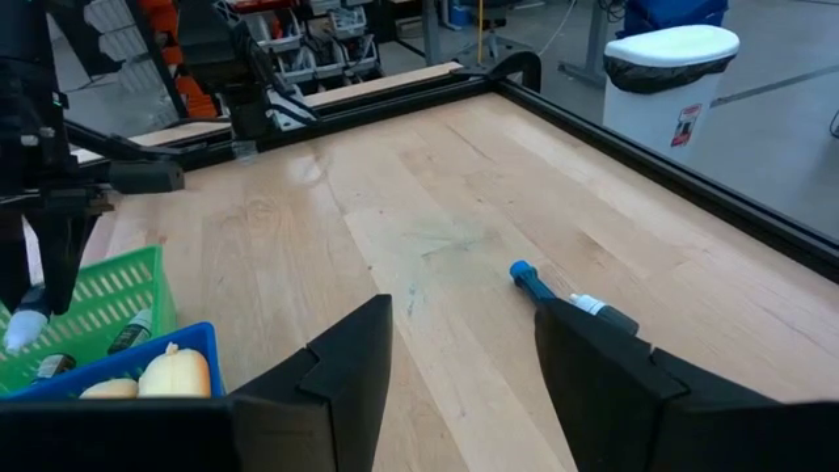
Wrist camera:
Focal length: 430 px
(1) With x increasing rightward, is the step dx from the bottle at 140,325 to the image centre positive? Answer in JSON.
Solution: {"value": "yes"}
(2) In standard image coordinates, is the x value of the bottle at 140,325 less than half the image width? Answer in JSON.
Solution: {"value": "yes"}
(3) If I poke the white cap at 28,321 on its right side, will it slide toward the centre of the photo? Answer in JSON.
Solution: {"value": "no"}
